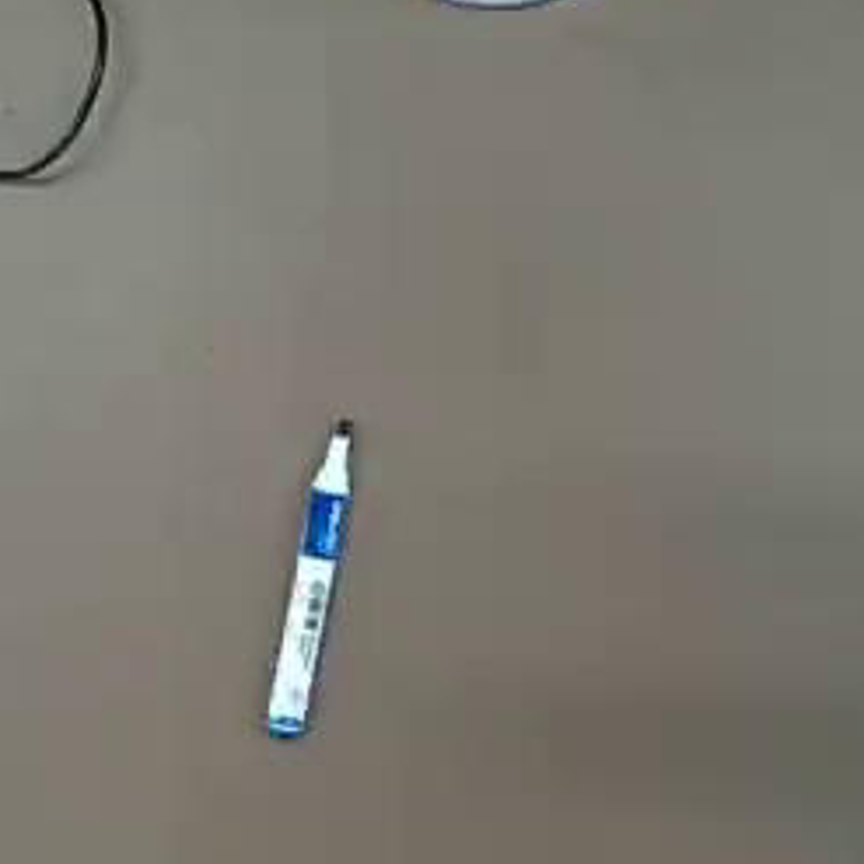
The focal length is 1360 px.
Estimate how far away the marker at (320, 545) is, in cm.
57.0
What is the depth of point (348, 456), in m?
0.570
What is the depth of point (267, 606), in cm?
58.1
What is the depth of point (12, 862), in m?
0.600
